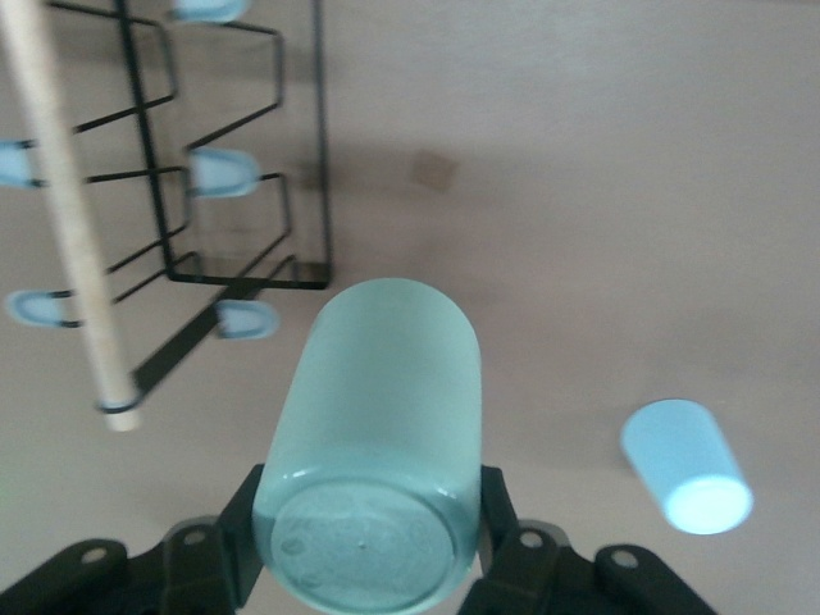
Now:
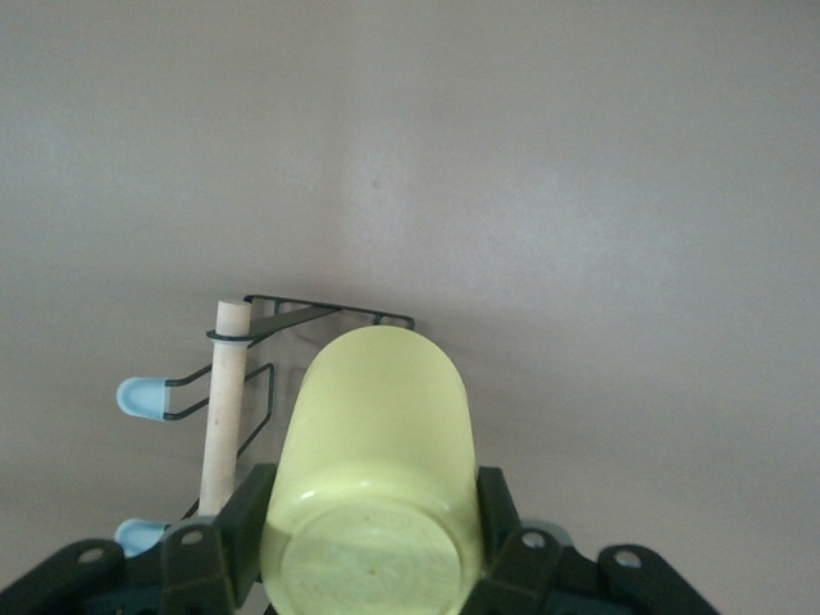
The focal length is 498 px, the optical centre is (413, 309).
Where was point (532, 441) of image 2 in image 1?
[476, 88]
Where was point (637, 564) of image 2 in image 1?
on the gripper
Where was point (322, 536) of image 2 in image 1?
moved
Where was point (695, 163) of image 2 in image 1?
out of view
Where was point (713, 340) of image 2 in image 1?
out of view
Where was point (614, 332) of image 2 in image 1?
out of view
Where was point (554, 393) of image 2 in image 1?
[497, 21]
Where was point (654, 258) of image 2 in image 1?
out of view
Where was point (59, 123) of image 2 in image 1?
out of view
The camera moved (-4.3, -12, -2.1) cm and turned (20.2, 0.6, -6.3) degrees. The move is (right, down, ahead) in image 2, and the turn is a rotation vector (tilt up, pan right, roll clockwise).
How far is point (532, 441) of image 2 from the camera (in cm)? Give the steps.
Match in image 1: (476, 88)
Lens distortion: small
With the camera's turn undone = (476, 88) rotated by (-20.2, -0.6, 6.3) degrees = (478, 283)
Disparity in y = 283 - 441 = -158 px
Pixels from centre = 283 - 309 = -26 px
Depth = (focal length · move down - pixels from centre · move ahead) / disparity = (498 · (-12) - (-26) · (-2.1)) / (-158) = (-5976 - 54.6) / (-158) = -6030.6 / (-158) = 38.2 cm
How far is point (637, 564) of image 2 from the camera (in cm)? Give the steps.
Match in image 1: it moves with the camera, so can't triangulate
Estimated depth ≈ 10.1 cm
